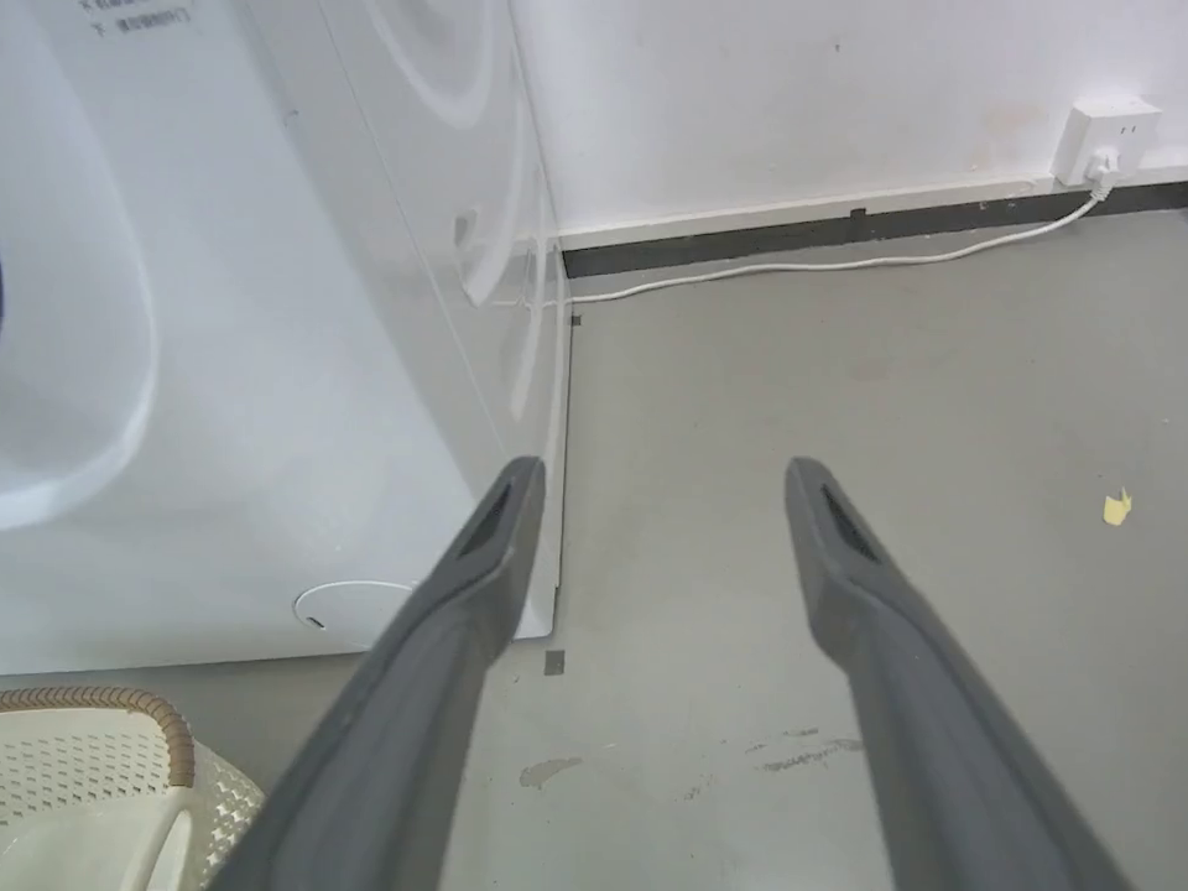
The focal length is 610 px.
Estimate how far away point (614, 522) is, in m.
0.58
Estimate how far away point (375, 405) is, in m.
0.27
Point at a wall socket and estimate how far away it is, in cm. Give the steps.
Position in the image: (1109, 121)
Opposite edges: (1061, 141), (1153, 141)
Apparent span = 1153 − 1061 = 92 px
Physical span ≈ 11.3 cm
Distance from the camera = focal length × physical span / apparent span = 610 × 11.3 / 92 = 74.9 cm
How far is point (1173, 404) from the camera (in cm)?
59.8
